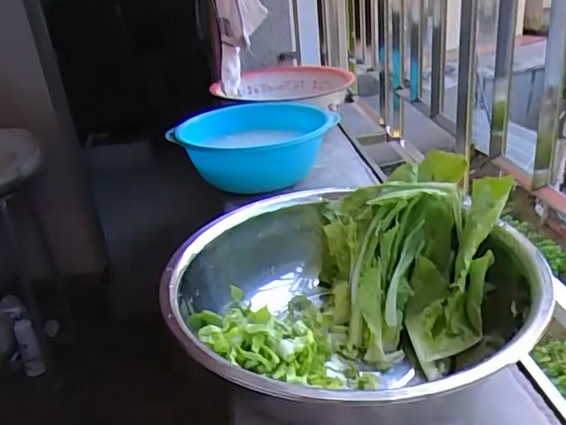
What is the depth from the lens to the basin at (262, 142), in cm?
91.8
